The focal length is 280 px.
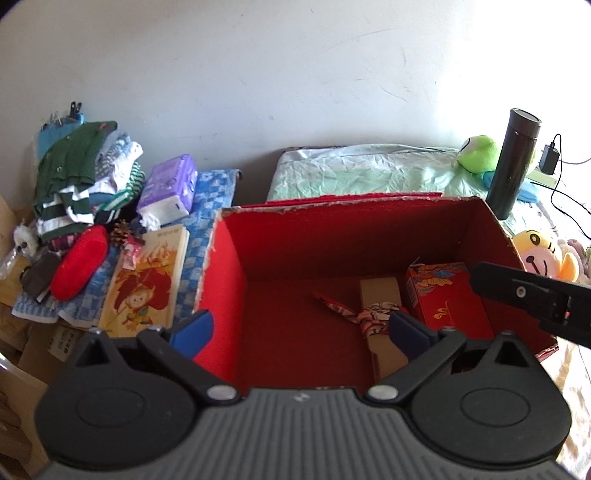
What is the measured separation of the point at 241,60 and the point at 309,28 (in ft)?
0.529

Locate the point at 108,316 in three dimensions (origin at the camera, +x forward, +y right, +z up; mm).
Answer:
(342, -309, -112)

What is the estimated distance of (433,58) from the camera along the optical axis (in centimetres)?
44.7

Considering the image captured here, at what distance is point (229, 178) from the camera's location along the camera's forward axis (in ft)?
1.868

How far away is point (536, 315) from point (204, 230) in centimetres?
47.6

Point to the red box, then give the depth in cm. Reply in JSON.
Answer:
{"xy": [354, 236], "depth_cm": 30.6}

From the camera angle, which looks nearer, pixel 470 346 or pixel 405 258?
pixel 470 346

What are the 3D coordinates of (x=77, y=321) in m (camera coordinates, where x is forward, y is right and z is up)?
(0.344, -0.398, -0.133)

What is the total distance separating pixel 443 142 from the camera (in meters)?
0.599

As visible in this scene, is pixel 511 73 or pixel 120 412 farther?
pixel 511 73

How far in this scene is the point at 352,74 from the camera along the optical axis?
1.651 feet

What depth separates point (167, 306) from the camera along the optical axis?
1.132 ft

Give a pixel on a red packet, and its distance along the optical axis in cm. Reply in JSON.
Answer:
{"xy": [443, 295], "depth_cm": 28.0}

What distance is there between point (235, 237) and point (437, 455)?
290 millimetres

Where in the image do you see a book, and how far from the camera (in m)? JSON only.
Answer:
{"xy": [147, 277], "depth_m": 0.380}

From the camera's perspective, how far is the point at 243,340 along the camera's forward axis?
30.8 cm

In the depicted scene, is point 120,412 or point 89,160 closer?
point 120,412

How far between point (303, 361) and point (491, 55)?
721 millimetres

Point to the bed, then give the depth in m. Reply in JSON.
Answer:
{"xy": [369, 173], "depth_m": 0.529}

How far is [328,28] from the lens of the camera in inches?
16.85

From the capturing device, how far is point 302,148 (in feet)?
2.064
